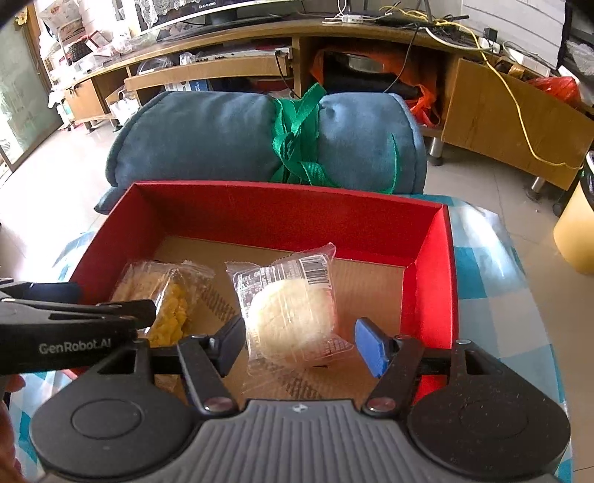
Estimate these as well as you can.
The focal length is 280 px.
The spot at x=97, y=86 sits 0.891 m from the camera.
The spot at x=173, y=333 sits 0.195 m from the camera.
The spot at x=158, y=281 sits 0.206 m from the camera.
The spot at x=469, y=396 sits 0.052 m from the camera.
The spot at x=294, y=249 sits 0.247 m from the camera.
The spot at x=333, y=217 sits 0.209 m from the camera.
